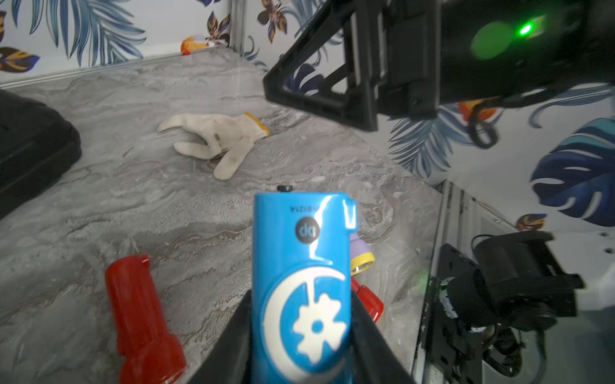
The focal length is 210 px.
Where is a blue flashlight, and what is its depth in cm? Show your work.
Location: (301, 266)
Endpoints: (252, 287), (350, 290)
Size in pixels = √((350 - 252)² + (290 - 287)²) = 98 px
True size ≈ 3.3 cm
Depth = focal length × true size / size in pixels = 210 × 3.3 / 98 = 7.1 cm
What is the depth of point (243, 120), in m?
0.435
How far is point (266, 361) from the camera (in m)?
0.066
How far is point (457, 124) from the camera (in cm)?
48.2
